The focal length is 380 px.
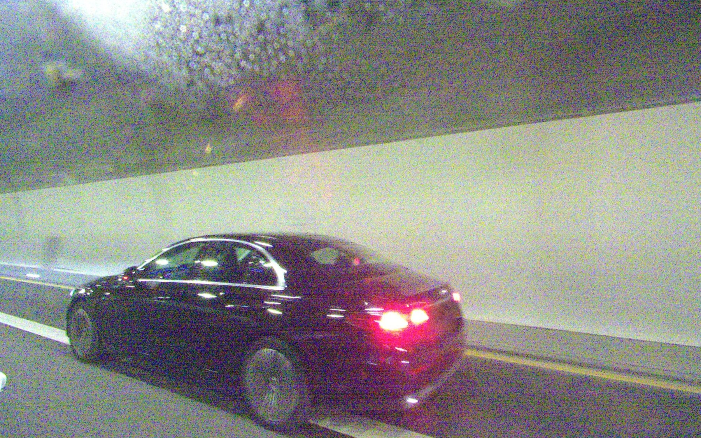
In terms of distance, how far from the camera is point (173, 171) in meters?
10.4

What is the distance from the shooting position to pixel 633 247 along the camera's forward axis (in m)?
5.37

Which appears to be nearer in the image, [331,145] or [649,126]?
[649,126]

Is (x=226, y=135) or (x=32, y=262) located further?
(x=32, y=262)

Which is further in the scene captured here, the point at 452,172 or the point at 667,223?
the point at 452,172

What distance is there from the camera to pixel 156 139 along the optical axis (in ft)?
33.2

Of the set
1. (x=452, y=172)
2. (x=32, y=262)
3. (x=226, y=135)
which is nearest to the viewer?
(x=452, y=172)

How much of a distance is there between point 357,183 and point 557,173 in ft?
11.3

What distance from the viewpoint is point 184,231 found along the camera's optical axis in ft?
34.2

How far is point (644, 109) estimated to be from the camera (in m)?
5.14

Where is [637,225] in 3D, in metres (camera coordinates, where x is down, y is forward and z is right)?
(0.08, 5.37, 3.98)

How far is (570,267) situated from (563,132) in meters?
1.90

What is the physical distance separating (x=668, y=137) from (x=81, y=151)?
14680 mm

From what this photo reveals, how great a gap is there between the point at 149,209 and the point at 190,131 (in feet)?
11.0

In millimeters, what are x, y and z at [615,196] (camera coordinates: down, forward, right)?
(-310, 5489, 3761)

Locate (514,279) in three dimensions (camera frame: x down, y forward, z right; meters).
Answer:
(0.93, 6.07, 2.58)

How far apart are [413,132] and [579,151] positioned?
255cm

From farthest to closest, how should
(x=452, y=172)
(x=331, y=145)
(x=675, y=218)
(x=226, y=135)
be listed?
(x=226, y=135)
(x=331, y=145)
(x=452, y=172)
(x=675, y=218)

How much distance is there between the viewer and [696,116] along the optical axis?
4932mm

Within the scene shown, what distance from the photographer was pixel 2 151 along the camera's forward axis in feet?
47.8

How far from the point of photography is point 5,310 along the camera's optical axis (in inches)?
278

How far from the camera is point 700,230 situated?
504 centimetres

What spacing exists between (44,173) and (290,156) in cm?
1163
